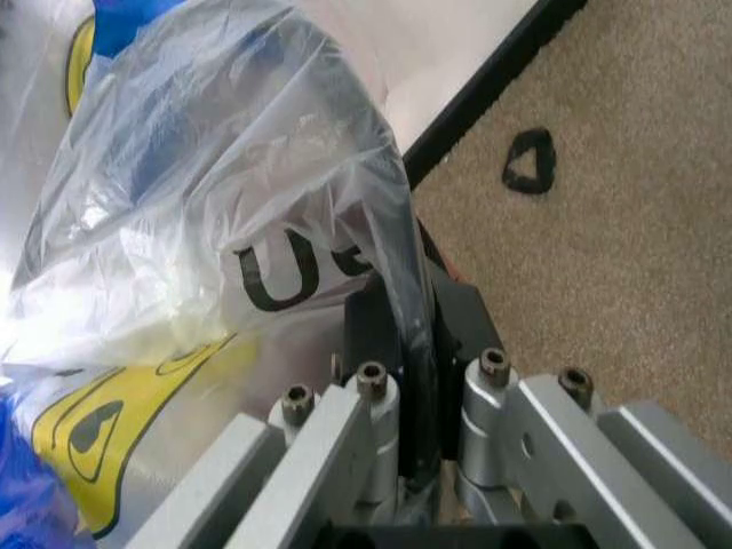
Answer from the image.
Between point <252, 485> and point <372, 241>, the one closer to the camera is point <252, 485>.
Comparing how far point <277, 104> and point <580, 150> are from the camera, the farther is point <580, 150>.
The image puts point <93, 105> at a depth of 152 millimetres.
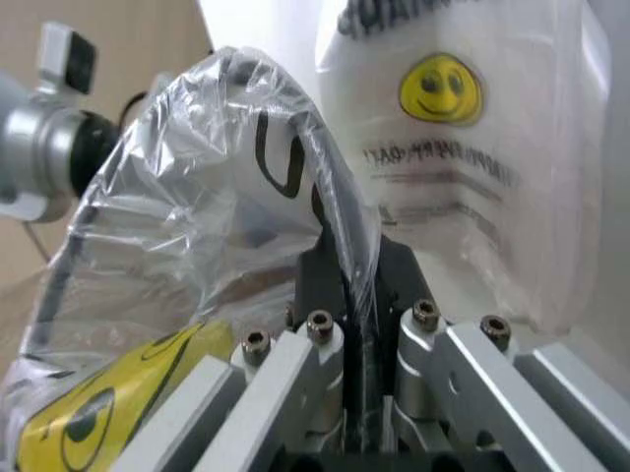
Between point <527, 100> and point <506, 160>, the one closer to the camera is point <527, 100>.
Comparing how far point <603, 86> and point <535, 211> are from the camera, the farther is point <535, 211>.
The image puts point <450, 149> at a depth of 390 millimetres.
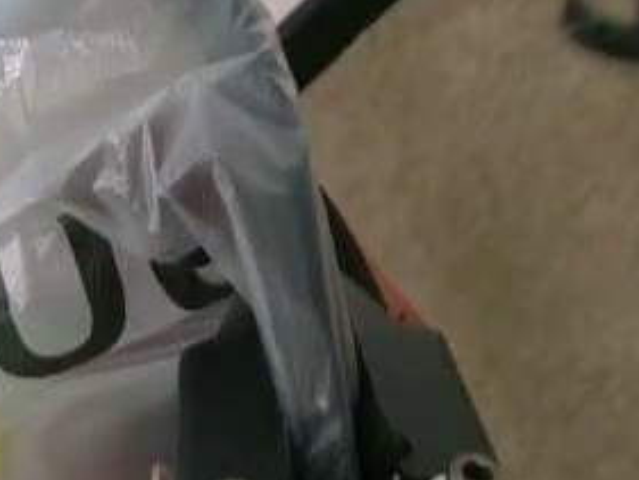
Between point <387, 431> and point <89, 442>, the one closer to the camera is point <387, 431>.
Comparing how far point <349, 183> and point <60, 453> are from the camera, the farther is point <349, 183>.
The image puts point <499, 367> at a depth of 441 millimetres.
